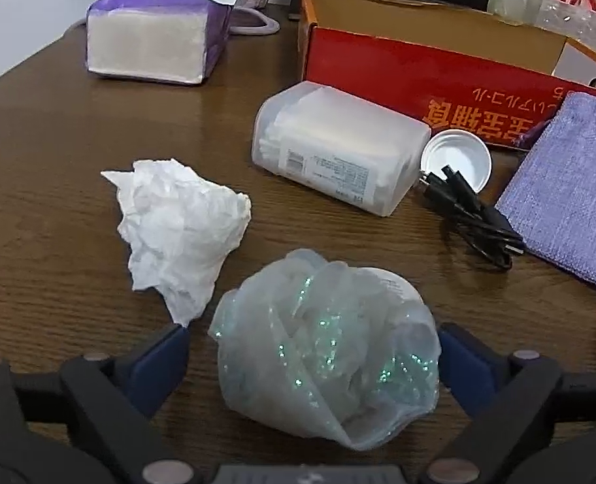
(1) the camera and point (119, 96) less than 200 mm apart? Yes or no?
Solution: No
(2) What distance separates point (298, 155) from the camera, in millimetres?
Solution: Looks like 255 mm.
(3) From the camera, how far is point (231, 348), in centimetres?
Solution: It's 13.2 cm away.
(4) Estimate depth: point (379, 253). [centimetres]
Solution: Close to 23.8 cm.
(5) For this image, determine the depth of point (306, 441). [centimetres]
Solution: 15.5 cm, roughly.
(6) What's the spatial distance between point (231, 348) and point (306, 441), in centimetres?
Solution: About 4.9 cm.
